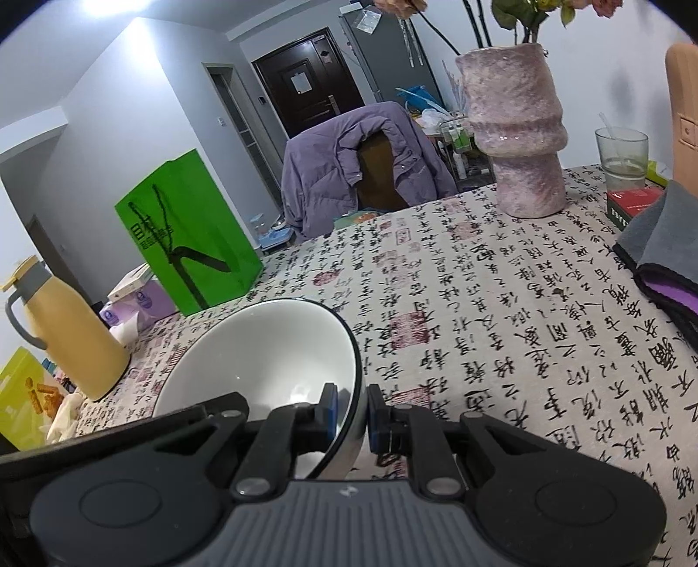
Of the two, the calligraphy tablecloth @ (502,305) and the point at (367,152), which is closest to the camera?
It looks like the calligraphy tablecloth @ (502,305) is nearer.
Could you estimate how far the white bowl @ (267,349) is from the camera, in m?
The depth is 0.173 metres.
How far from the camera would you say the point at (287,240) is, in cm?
About 272.0 centimetres from the camera.
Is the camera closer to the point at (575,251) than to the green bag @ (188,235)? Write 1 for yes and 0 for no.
1
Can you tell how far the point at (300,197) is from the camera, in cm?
Close to 111.4 centimetres.
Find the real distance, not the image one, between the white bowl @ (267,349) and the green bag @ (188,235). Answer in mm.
It's about 428 millimetres.
